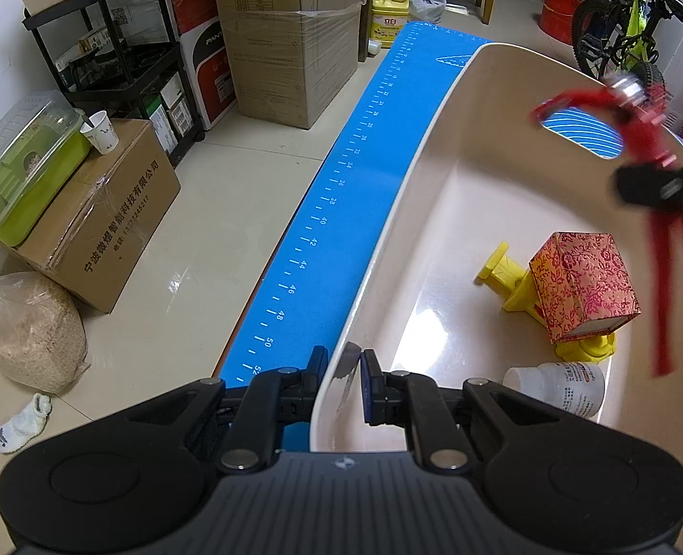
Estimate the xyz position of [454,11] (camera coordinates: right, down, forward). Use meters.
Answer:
(0.586, -1.397, 1.412)

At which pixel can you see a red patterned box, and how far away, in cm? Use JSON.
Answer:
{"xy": [583, 283], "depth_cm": 16.7}

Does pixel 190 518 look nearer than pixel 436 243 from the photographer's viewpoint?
Yes

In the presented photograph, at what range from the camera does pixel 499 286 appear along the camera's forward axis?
23.1 cm

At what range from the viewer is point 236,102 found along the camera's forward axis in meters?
0.98

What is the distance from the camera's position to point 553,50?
129.6cm

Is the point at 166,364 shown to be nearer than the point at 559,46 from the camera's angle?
Yes

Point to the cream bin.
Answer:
(440, 117)

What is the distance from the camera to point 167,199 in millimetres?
800

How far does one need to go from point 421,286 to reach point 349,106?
0.92 meters

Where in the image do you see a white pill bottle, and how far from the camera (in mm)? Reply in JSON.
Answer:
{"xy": [559, 384], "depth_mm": 163}

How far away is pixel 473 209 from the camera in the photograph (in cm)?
26.8

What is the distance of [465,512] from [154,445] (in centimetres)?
5.9

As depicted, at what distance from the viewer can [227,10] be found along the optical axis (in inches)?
25.59

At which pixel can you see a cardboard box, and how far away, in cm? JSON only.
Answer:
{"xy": [102, 216], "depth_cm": 59.7}

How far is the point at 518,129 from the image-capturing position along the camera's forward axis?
244 mm

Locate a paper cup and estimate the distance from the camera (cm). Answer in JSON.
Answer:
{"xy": [102, 130], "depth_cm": 56.2}

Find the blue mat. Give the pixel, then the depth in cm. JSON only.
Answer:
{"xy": [345, 188], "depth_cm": 28.0}

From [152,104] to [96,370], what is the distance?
63.4 cm

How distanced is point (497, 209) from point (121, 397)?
75.7 centimetres

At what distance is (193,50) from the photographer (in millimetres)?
716

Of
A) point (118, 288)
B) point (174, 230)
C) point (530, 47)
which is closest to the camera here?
point (118, 288)

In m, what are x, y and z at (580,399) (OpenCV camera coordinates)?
(0.133, 0.069, 0.158)
